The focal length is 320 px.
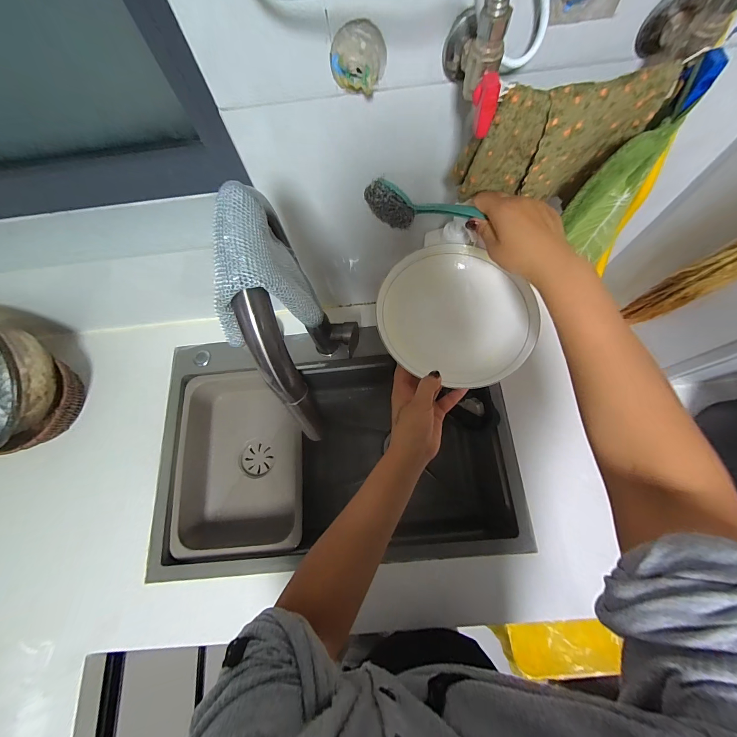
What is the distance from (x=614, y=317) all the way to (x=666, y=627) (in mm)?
216

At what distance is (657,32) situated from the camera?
0.287 m

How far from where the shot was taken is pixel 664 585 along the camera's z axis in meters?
0.188

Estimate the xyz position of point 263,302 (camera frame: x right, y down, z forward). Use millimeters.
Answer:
(-76, -48, 231)

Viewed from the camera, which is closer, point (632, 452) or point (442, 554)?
point (632, 452)

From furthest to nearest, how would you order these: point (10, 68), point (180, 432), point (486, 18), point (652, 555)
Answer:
1. point (10, 68)
2. point (180, 432)
3. point (486, 18)
4. point (652, 555)

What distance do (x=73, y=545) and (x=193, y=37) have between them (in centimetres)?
128.9

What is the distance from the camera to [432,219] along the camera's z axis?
48.8 cm

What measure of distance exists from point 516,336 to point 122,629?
1507mm

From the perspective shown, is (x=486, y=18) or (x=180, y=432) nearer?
(x=486, y=18)

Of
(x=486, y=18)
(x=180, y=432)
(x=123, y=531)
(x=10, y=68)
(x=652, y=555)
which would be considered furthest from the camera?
(x=123, y=531)

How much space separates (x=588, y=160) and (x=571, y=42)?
0.339 ft

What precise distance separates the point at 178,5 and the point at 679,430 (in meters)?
0.511

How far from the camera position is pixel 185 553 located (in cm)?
58.9

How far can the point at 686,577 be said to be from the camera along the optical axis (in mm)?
182

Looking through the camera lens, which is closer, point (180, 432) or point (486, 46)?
point (486, 46)

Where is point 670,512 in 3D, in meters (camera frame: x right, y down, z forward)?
(0.217, 0.103, 0.229)

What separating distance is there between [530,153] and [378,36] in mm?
176

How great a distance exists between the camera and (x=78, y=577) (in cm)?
96.8

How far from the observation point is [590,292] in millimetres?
284

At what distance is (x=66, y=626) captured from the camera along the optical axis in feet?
3.094

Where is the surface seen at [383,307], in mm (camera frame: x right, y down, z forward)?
(20, -81, 423)

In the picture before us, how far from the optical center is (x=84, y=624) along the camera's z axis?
98.3cm
